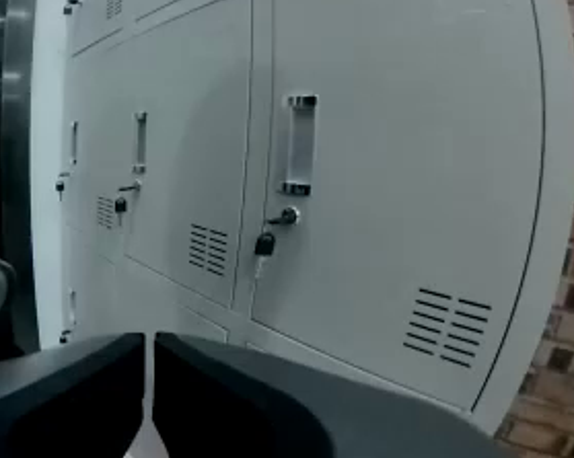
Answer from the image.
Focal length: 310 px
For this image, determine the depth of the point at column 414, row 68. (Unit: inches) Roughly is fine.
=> 11 in
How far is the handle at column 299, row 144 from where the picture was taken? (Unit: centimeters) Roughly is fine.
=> 34 cm
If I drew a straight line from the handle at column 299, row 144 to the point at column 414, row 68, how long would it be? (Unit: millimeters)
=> 137 mm
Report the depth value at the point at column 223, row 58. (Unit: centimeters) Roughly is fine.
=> 37 cm
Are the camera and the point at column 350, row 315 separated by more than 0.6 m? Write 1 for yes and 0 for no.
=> 0
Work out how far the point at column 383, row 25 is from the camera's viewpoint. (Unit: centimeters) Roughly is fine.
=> 28 cm
